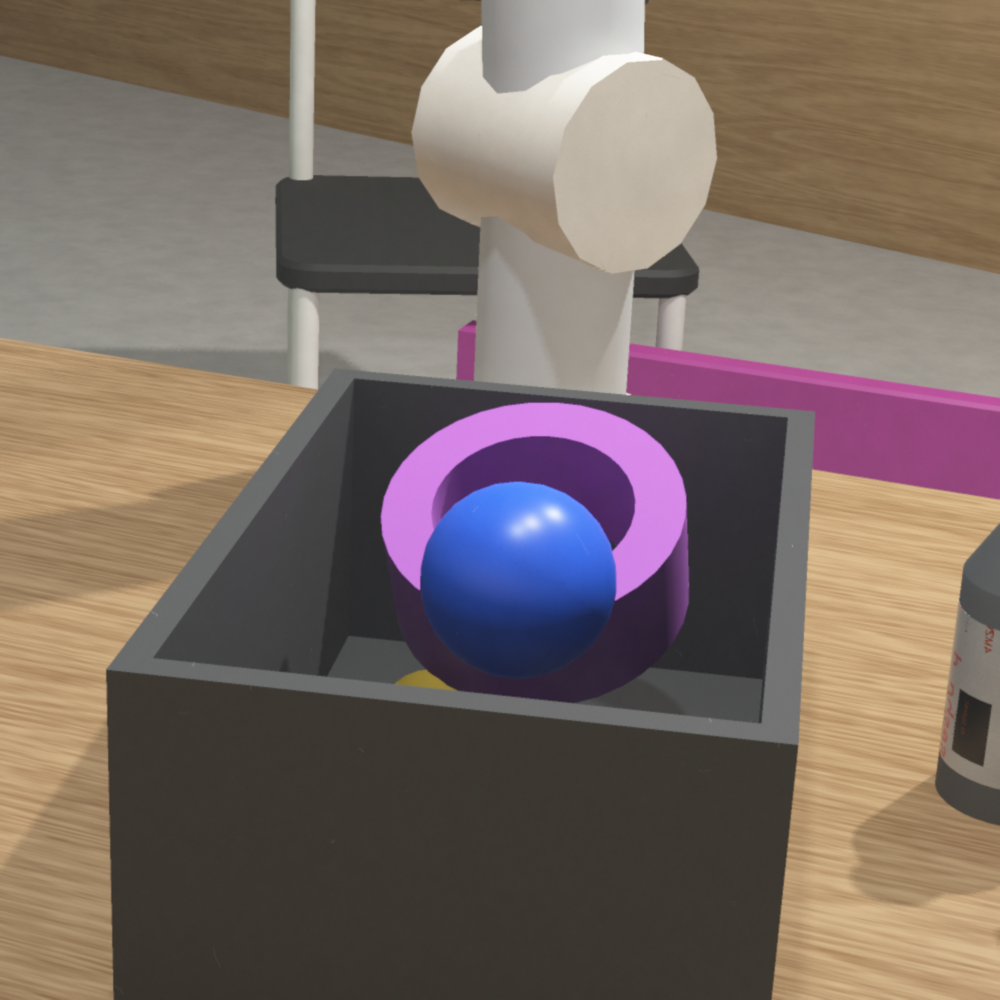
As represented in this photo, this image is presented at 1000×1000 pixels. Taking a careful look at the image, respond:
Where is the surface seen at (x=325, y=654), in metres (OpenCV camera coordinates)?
(-0.072, 0.064, 0.889)

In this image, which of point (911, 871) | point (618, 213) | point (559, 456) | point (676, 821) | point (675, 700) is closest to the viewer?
point (676, 821)

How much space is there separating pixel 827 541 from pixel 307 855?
493mm

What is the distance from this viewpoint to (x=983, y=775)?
31.76 inches

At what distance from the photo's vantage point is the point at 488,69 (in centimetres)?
104.1

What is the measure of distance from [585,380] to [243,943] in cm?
48.1

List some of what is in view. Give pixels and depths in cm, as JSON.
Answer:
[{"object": "ball", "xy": [518, 580], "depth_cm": 70.0}]

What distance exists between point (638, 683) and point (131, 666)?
1.055 ft

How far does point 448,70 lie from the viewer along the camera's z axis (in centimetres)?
106.9

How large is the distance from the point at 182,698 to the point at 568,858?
12.1cm

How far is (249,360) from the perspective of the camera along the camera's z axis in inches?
133.53

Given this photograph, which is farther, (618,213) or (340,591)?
(618,213)

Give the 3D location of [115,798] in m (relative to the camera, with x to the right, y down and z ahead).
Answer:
(-0.114, 0.089, 0.642)

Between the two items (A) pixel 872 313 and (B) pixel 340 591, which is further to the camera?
(A) pixel 872 313

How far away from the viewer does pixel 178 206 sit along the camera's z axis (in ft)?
14.176

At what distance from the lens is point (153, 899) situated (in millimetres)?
652

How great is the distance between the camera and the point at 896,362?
11.609ft

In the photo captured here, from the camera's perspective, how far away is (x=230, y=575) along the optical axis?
0.718 meters
